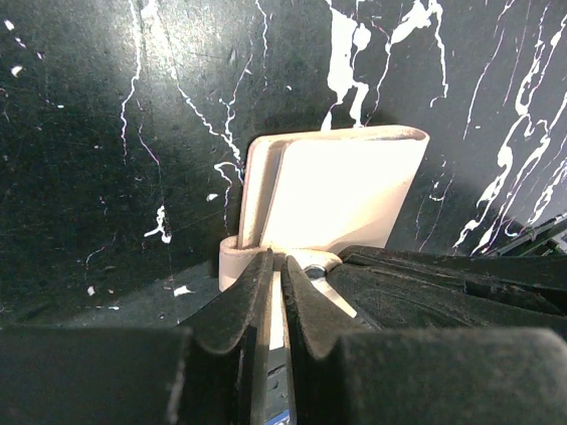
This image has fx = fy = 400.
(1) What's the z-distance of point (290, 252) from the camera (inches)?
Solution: 5.9 inches from the camera.
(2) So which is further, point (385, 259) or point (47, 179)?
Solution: The farther one is point (385, 259).
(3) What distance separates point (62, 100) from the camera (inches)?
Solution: Its depth is about 3.7 inches.
